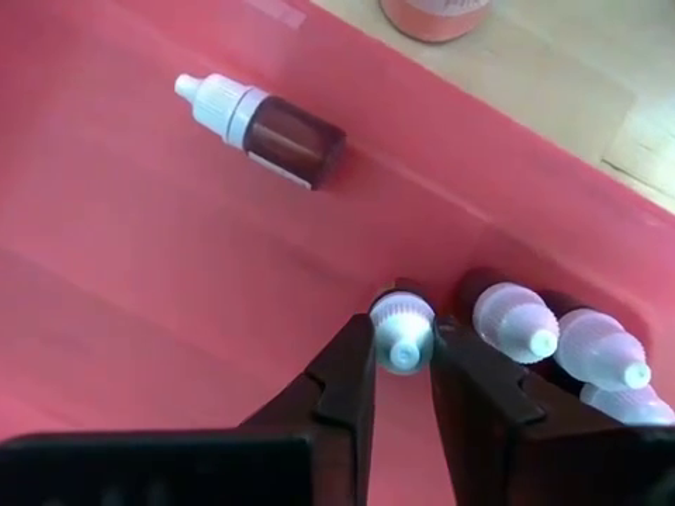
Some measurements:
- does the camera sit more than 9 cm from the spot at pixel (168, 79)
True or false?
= true
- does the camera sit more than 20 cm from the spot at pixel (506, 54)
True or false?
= false
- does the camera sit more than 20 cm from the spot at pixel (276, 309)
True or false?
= false
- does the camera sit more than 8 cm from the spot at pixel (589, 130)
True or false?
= true
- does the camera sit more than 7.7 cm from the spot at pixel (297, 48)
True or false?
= true
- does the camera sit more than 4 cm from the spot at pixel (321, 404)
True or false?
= true
